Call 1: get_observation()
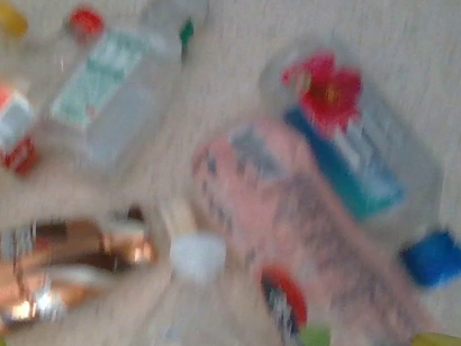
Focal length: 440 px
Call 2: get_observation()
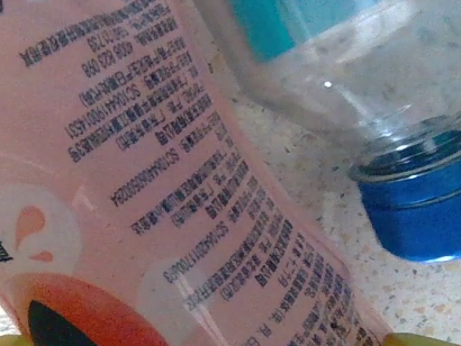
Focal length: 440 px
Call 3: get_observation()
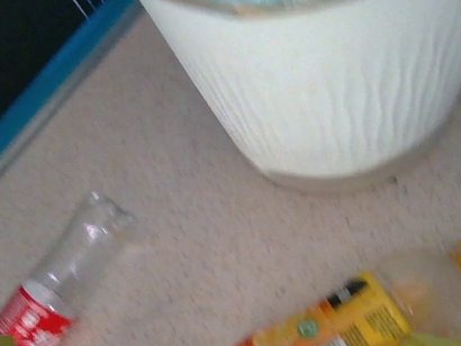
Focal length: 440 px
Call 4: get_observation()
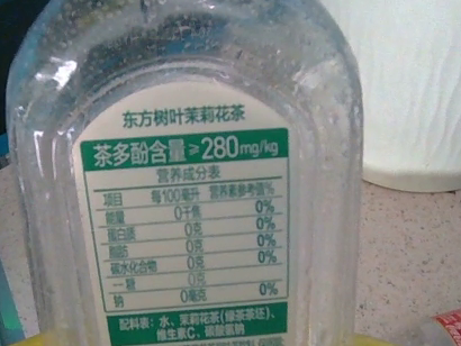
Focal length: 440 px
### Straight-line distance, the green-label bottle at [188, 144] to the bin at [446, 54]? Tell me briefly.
That's roughly 332 millimeters.

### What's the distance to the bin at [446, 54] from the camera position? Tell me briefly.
I'd say 337 millimeters.

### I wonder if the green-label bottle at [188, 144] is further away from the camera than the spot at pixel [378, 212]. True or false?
False.

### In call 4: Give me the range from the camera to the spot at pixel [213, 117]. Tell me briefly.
It's 61 millimeters away.

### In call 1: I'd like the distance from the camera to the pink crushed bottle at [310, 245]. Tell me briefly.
217 millimeters or so.

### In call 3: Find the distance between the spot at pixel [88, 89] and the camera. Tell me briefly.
That's 590 millimeters.

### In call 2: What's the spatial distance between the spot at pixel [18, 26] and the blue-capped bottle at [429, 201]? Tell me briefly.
It comes to 82 millimeters.

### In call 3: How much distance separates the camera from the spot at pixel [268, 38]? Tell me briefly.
Depth: 231 millimeters.

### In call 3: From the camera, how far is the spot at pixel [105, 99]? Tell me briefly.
Roughly 571 millimeters from the viewpoint.

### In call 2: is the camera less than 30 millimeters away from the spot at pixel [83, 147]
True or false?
False.

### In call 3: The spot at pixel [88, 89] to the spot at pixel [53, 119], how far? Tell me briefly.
Close to 63 millimeters.

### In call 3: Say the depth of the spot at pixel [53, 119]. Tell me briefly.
It's 583 millimeters away.

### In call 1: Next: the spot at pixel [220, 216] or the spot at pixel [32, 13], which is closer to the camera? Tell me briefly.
Going with the spot at pixel [220, 216].

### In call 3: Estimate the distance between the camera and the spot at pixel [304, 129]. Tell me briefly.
That's 315 millimeters.

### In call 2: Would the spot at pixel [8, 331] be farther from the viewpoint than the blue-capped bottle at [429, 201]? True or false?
True.

